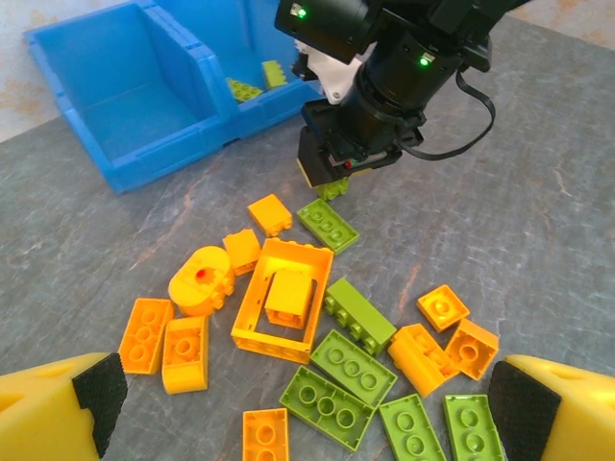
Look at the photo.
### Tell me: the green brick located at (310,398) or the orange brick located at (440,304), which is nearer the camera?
the green brick

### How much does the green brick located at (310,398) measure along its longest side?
0.064 metres

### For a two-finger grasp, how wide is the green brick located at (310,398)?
0.033 metres

